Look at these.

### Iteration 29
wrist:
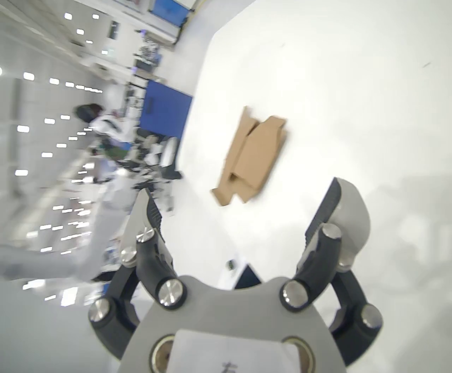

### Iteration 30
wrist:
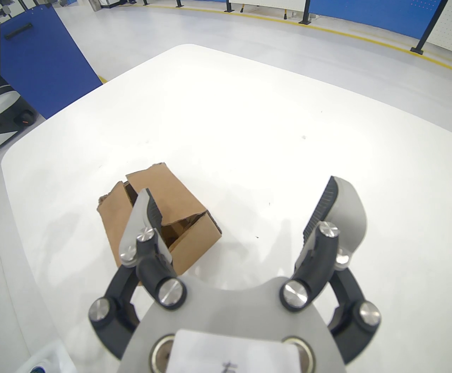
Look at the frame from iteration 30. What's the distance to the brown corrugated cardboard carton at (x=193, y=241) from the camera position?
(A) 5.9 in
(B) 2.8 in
A
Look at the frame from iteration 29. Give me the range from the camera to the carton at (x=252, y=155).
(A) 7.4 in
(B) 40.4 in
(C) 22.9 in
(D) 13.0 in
D
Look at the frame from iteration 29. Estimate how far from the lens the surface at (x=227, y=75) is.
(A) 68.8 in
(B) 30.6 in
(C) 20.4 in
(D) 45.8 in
C
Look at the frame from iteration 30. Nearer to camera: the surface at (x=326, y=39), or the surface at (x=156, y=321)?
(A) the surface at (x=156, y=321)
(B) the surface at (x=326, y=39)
A
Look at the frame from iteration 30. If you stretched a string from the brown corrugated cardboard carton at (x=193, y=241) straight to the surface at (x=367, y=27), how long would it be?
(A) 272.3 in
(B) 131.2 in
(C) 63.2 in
B
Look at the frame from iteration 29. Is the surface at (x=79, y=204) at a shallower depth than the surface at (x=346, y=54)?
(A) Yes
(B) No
B
